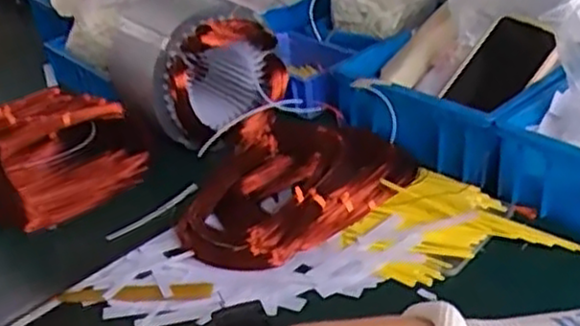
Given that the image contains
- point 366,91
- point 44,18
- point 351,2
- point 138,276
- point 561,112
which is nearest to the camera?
point 138,276

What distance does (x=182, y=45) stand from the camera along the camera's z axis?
72.3cm

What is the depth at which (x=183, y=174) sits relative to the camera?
0.744 m

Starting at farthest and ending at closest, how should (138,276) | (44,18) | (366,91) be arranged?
1. (44,18)
2. (366,91)
3. (138,276)

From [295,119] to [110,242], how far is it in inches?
9.48

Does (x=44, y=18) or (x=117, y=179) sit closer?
(x=117, y=179)

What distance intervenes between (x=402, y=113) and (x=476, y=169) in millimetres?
91

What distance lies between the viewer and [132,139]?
0.780 meters

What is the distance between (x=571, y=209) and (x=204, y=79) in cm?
37.6

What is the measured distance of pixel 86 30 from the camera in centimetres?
92.1

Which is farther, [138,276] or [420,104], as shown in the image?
[420,104]

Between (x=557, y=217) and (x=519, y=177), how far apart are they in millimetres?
50

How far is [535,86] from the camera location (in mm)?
715

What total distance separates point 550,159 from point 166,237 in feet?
1.142

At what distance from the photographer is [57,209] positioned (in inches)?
27.92

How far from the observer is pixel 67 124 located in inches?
30.27

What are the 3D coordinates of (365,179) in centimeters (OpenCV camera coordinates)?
(7.0, 1.6, 67.9)

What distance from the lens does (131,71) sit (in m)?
0.782

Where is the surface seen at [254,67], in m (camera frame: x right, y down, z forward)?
(-0.037, -0.100, 0.766)

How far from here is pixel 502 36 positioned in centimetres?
78.1

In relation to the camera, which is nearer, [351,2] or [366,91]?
[366,91]

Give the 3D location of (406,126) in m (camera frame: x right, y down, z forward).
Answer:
(0.117, -0.037, 0.735)

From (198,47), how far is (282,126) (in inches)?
4.67
